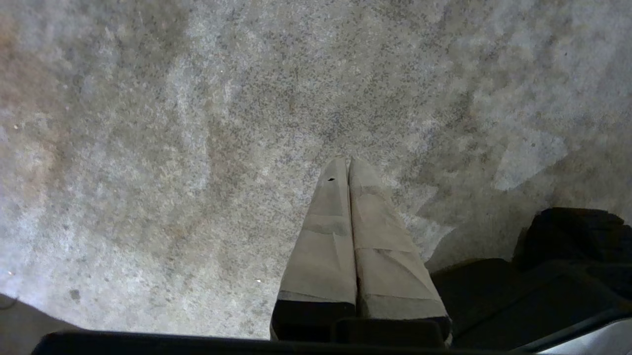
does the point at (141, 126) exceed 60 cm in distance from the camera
Nope
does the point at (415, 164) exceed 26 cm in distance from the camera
Yep
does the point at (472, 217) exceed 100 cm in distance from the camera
Nope
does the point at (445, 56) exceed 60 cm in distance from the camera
Nope
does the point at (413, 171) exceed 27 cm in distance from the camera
Yep
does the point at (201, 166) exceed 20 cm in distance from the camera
Yep
